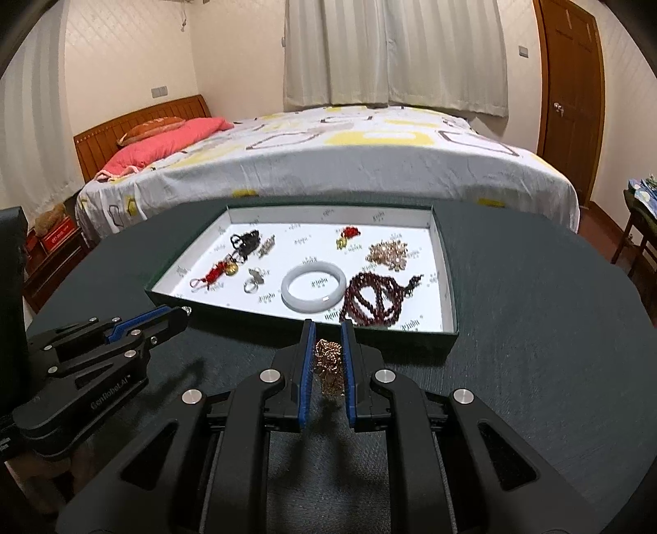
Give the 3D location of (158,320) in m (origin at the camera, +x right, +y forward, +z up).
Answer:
(-0.113, 0.138, -0.037)

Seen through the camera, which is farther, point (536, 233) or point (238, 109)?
point (238, 109)

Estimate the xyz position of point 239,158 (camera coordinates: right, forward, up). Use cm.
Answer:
(-22.8, 58.2, 27.2)

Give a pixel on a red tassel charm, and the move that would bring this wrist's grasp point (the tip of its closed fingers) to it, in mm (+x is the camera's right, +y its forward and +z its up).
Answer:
(213, 273), offset (-146, 168, 25)

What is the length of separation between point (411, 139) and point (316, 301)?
0.480 m

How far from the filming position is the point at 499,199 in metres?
0.445

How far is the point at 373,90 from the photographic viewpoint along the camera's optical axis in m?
1.445

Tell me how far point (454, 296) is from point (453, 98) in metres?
1.792

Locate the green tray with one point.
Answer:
[447, 296]

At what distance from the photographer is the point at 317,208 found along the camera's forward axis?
36.6 cm

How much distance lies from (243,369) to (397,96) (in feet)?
6.172

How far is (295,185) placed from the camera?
0.556 m

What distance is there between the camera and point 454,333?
0.167 m

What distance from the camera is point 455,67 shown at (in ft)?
3.832

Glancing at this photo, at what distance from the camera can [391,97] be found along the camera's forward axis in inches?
58.14

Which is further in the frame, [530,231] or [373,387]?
[530,231]

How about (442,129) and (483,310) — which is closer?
(483,310)

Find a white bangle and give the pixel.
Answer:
(313, 288)

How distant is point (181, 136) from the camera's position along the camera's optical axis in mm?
1151

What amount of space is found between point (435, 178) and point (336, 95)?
149.6cm
